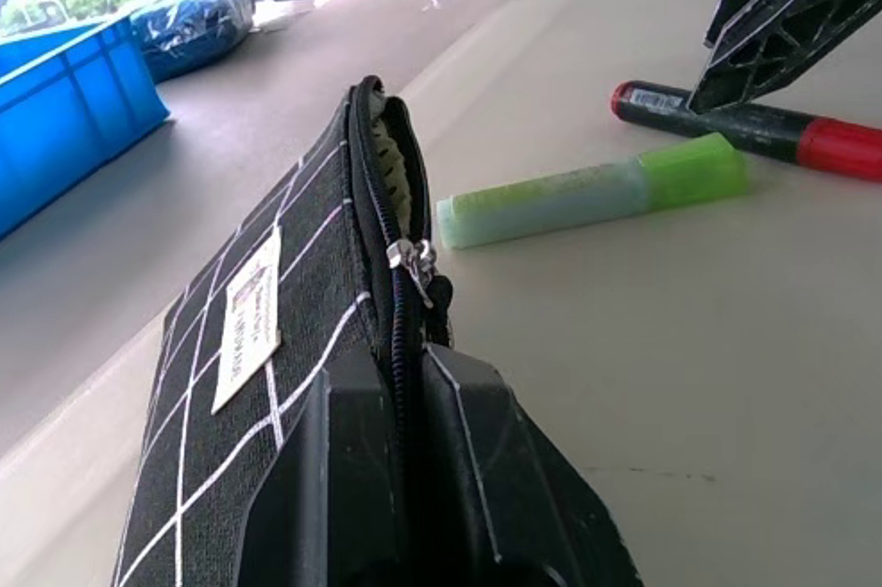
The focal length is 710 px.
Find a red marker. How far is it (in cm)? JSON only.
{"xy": [832, 145], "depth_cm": 23.4}
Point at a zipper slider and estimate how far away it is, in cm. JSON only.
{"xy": [419, 258], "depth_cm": 12.4}
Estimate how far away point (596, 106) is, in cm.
33.9
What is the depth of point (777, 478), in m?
0.16
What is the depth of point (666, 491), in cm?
16.7
